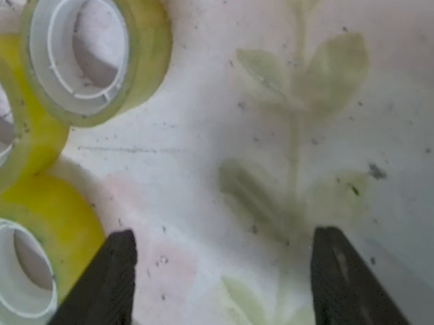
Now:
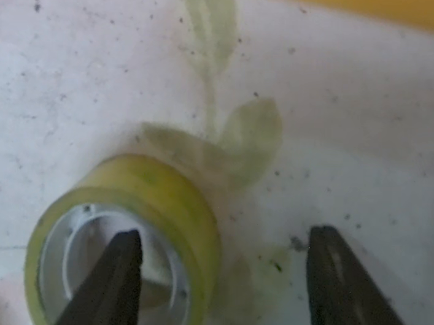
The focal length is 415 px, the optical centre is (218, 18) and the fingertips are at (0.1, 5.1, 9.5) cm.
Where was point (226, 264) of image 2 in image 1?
[306, 184]
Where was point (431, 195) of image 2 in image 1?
out of view
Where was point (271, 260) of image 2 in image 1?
[349, 183]
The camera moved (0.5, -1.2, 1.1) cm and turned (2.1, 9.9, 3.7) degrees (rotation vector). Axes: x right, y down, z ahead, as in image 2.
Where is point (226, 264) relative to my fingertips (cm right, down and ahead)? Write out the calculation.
Same point in image 1: (306, 184)
Lens distortion: small
With the camera's turn undone = (306, 184) rotated by (-2.1, -9.9, -3.7) degrees = (245, 194)
Shift in y = 194 − 264 = -70 px
Pixels from centre = 194 − 18 = 176 px
Depth = (focal length × move down − pixels from centre × move ahead) ÷ shift = (415 × (-1.2) − 176 × 1.1) ÷ (-70) = (-498 − 193.6) ÷ (-70) = -691.6 ÷ (-70) = 9.9 cm
Right of the camera ≈ 0.2 cm
Down from the camera ≈ 5.5 cm
From the fingertips = (right, down, depth) − fingertips = (0.2, 5.5, 9.9) − (0.1, 5.1, 9.5) = (0.1, 0.4, 0.4) cm
Would the fingertips close on that exact spot? yes
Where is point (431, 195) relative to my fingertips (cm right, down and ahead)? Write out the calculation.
Same point in image 1: out of view, so can't triangulate
Depth ≈ 9.2 cm
Right of the camera ≈ 4.7 cm
Down from the camera ≈ 3.7 cm
From the fingertips = (right, down, depth) − fingertips = (4.7, 3.7, 9.2) − (0.1, 5.1, 9.5) = (4.6, -1.4, -0.3) cm
Would the fingertips close on that exact spot? maybe
